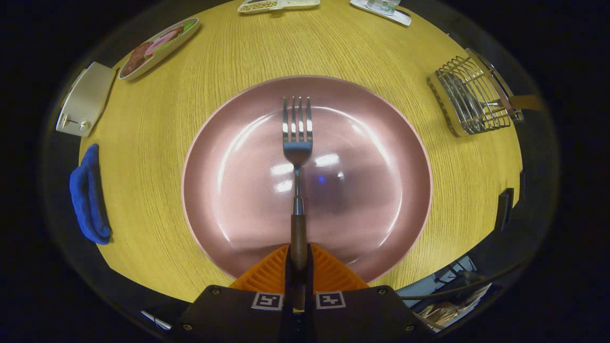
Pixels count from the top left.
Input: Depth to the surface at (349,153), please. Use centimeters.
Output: 14.0 centimeters
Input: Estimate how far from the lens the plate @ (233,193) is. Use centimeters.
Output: 13.8 centimeters
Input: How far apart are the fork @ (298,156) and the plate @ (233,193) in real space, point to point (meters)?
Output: 0.064 meters
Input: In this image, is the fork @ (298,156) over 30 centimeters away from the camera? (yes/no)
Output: No
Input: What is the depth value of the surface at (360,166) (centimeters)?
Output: 14.0 centimeters
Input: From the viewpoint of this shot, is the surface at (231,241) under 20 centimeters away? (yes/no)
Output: Yes
